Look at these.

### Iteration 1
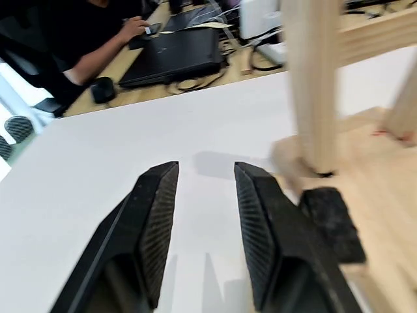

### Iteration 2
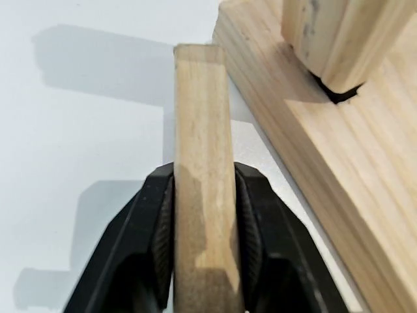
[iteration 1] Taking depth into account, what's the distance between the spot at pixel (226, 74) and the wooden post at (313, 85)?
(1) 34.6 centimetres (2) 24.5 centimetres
1
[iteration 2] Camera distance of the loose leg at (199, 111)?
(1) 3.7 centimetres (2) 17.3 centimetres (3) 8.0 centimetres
3
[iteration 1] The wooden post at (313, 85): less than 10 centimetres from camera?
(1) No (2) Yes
1
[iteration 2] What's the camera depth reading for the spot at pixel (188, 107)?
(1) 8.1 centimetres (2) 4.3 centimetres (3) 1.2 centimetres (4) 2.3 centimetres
1
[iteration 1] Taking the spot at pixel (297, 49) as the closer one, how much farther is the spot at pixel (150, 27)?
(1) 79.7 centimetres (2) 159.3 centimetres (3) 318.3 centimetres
1
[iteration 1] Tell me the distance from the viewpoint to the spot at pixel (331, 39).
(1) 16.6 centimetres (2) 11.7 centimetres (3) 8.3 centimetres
2
